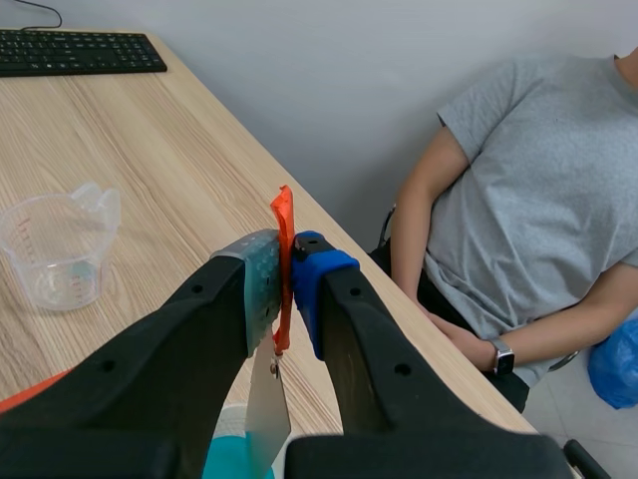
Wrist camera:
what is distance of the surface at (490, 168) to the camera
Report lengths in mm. ~748 millimeters
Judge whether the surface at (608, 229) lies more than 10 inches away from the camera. yes
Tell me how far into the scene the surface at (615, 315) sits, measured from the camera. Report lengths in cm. ~72.8 centimeters
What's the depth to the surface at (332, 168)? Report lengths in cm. ~103.5 centimeters
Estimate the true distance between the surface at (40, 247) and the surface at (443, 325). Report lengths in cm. ~59.3 centimeters
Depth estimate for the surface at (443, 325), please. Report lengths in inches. ~26.8 inches
